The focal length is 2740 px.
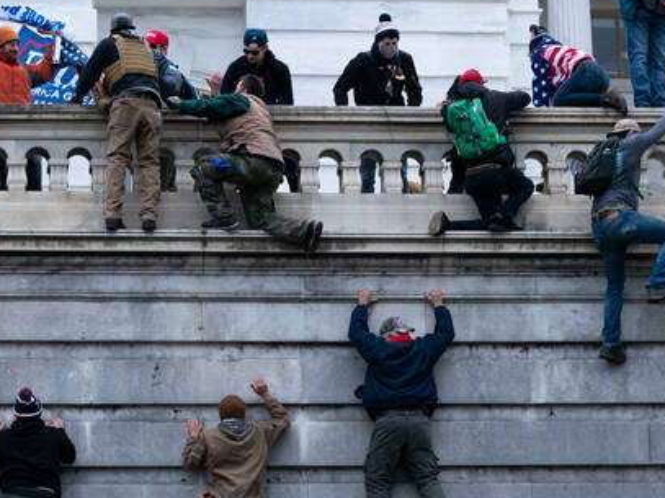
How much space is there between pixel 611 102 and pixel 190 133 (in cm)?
439

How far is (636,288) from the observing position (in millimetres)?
27392

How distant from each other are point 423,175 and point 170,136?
8.44 ft

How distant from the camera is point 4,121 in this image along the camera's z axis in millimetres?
27120

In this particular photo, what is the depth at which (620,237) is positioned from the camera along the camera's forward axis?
26.9 metres

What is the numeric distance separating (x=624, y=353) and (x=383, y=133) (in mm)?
3277

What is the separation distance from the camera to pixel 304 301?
88.4 feet

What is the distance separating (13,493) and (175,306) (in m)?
2.49

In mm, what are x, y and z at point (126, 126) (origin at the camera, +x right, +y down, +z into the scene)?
(-2008, -1195, 26730)

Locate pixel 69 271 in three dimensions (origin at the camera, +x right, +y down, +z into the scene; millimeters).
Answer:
(-2558, 223, 26660)

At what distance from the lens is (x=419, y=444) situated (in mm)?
26488

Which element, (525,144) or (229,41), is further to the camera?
(229,41)

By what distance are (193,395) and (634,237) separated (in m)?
4.59

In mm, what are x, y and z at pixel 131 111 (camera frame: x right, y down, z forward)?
(-1961, -1339, 26745)

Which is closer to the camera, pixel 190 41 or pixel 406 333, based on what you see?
pixel 406 333

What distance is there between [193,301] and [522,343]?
10.7 ft

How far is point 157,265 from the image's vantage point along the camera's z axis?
26.8 m

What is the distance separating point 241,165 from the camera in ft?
87.5

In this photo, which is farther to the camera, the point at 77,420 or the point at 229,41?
the point at 229,41

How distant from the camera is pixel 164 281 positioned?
26.8 m

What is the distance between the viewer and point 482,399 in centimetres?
2693
